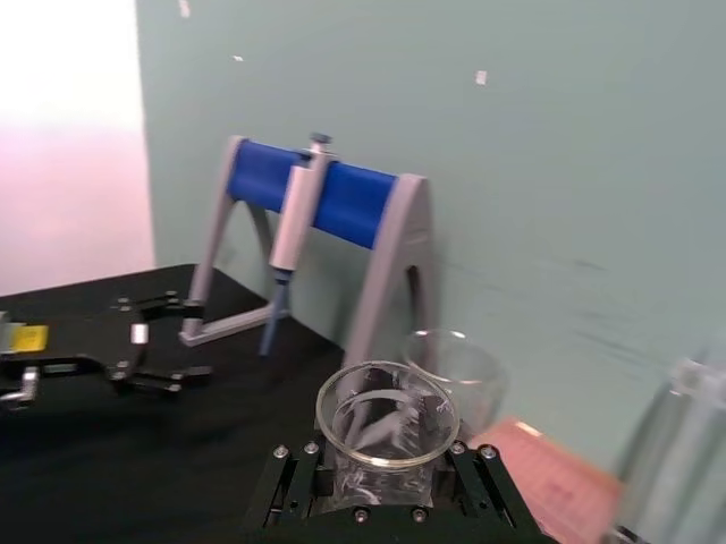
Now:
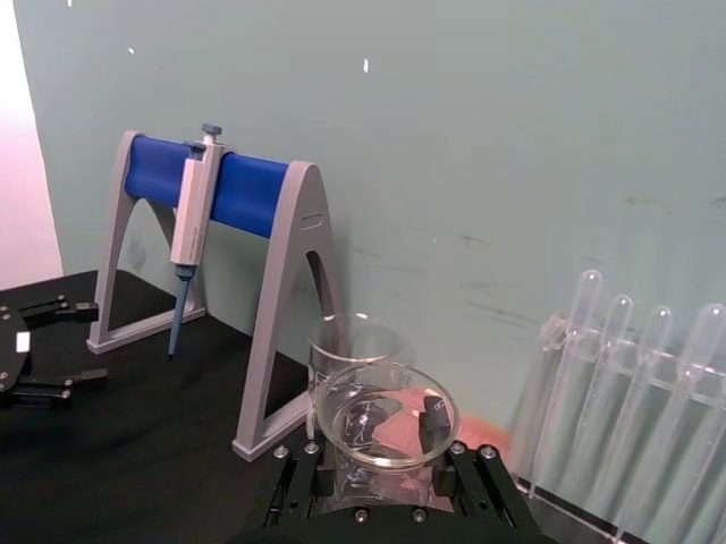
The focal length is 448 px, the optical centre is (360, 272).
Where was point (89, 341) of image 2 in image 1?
[182, 333]
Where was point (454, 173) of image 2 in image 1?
[573, 193]
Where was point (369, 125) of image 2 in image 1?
[480, 138]
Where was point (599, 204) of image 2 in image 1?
out of view
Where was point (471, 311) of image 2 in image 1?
[580, 341]
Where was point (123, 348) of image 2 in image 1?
[212, 343]
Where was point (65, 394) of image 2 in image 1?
[174, 388]
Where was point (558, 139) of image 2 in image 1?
[707, 162]
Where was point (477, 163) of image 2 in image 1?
[602, 184]
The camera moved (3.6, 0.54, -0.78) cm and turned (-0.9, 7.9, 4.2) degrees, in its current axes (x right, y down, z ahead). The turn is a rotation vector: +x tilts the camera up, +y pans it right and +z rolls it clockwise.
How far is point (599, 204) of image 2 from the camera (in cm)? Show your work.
Same point in image 1: out of view, so can't triangulate
Estimated depth ≈ 33.0 cm
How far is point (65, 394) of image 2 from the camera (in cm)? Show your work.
Same point in image 1: (174, 388)
Lens distortion: small
Corrected for the turn = (174, 388) rotated by (0.9, -7.9, -4.2) degrees = (107, 405)
Shift in x = 107 - 65 = 42 px
Pixels from centre = 107 - 360 = -253 px
Depth = (focal length · move right - pixels from centre · move ahead) / shift = (448 · 3.6 - (-253) · (-0.78)) / 42 = (1612.8 - 197.34) / 42 = 1415.46 / 42 = 33.7 cm
